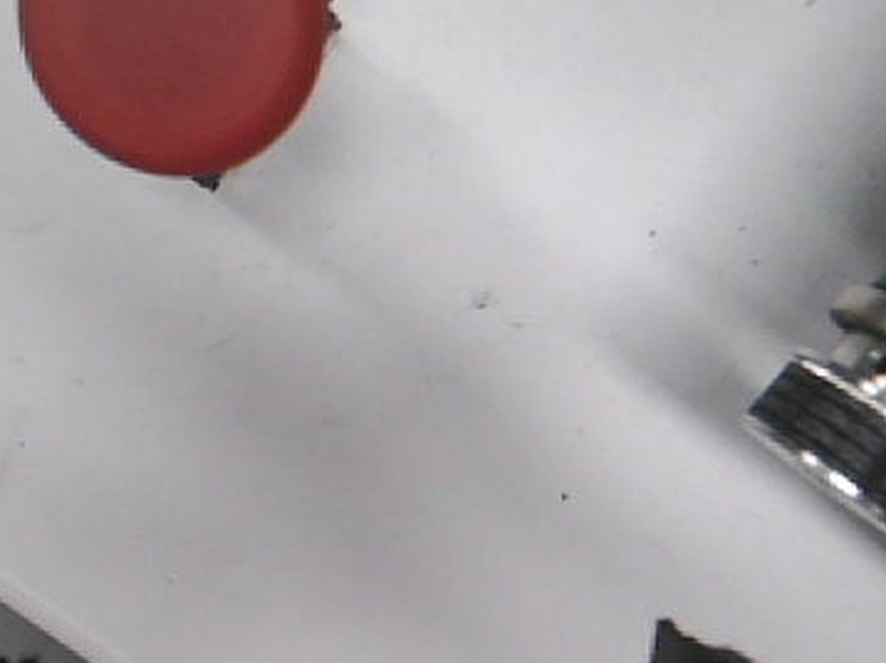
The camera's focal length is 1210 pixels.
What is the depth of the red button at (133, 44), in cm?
15.0
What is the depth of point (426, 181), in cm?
22.9
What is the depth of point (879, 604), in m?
0.249
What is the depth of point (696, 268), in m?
0.233
